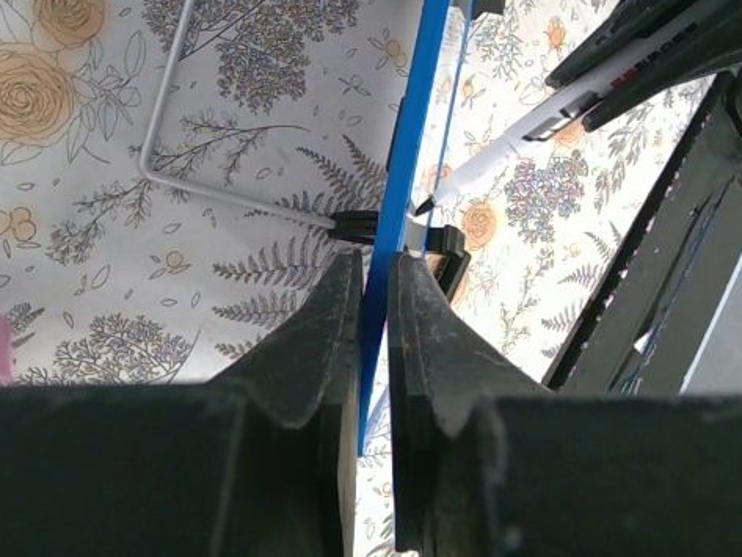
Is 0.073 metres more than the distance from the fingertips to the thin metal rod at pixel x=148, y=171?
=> No
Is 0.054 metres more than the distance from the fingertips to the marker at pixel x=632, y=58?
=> No
